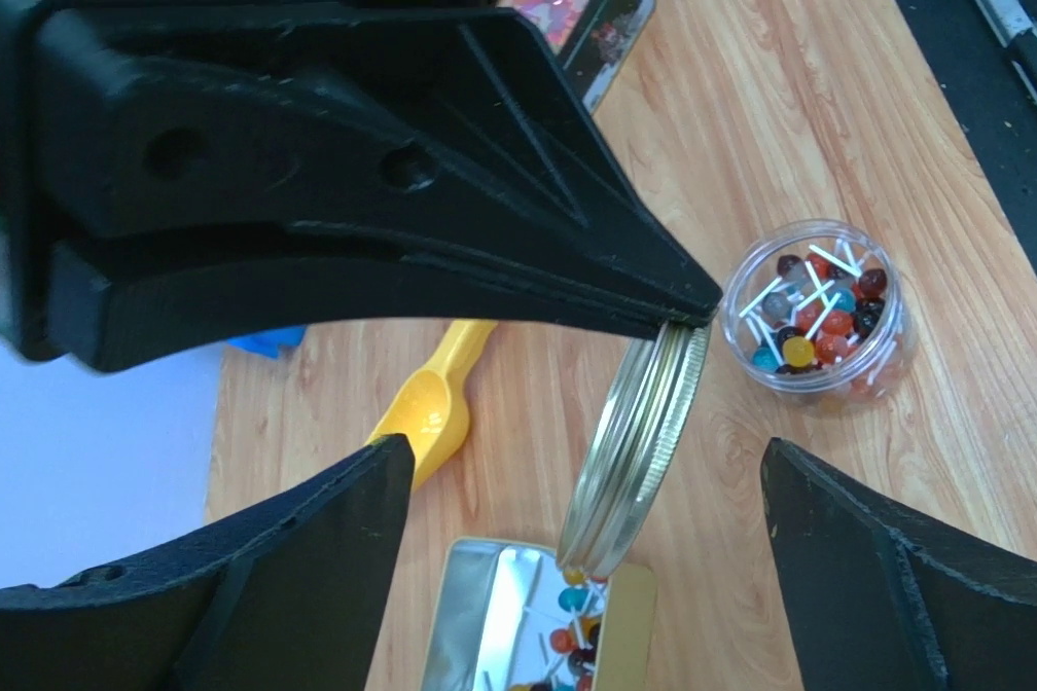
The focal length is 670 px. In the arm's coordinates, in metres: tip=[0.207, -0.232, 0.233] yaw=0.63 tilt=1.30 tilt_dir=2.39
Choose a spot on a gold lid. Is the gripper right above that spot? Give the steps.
Gold lid: at (651, 392)
Spot straight below the gripper: (587, 461)
Error right in the picture ≈ 0.019 m
Error up in the picture ≈ 0.012 m
Picture right, in the arm's axes = (cos(yaw), sin(yaw)) = (cos(0.63), sin(0.63)) = (0.808, 0.589)
Picture up, in the arm's axes = (-sin(yaw), cos(yaw)) = (-0.589, 0.808)
Move = error right · picture right + error up · picture up = 0.019 · (0.808, 0.589) + 0.012 · (-0.589, 0.808) = (0.008, 0.021) m
Target = tip + move = (0.207, -0.232) + (0.008, 0.021) = (0.215, -0.211) m
Length of the move = √(0.008² + 0.021²) = 0.022 m
Lined up (within 0.02 m)? 0.022 ≥ 0.02, so no
